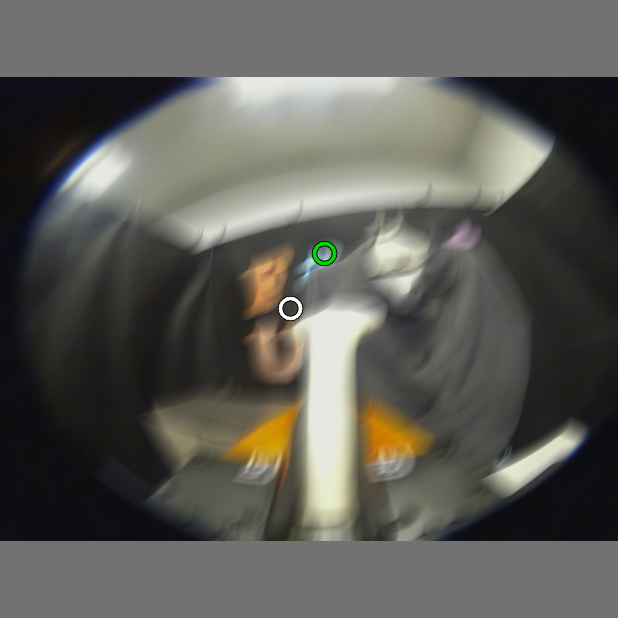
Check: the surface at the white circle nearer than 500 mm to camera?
No
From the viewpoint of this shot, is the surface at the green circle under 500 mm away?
No
